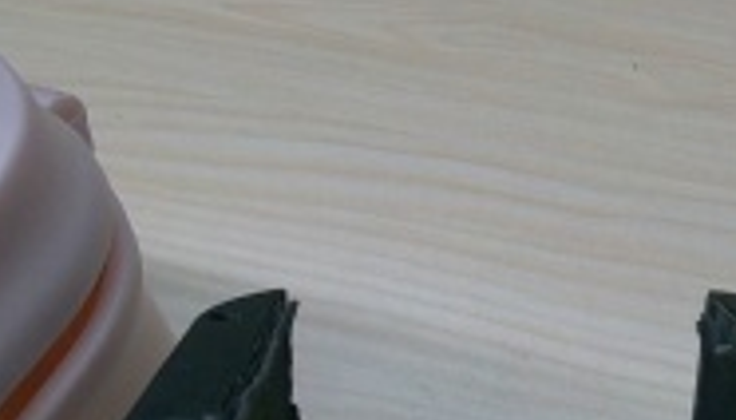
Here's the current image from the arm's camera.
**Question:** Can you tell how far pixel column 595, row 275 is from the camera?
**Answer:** 24.9 centimeters

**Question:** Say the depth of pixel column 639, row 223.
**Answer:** 25.9 centimeters

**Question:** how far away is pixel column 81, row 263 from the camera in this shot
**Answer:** 12.1 centimeters

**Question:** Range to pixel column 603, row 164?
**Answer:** 27.8 centimeters

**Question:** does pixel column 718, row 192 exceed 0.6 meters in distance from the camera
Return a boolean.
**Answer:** false

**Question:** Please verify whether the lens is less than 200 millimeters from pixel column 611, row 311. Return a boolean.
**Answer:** false

